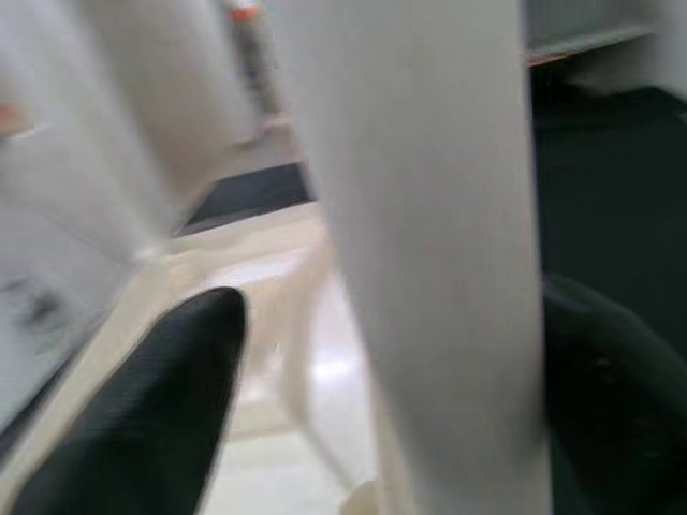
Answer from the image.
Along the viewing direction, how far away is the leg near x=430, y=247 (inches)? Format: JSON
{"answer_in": 2.4}
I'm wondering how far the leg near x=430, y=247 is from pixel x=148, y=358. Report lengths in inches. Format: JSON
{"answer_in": 1.8}
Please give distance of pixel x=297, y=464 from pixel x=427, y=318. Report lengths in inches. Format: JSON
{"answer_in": 9.5}
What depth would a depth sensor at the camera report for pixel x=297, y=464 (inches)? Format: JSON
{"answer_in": 10.6}
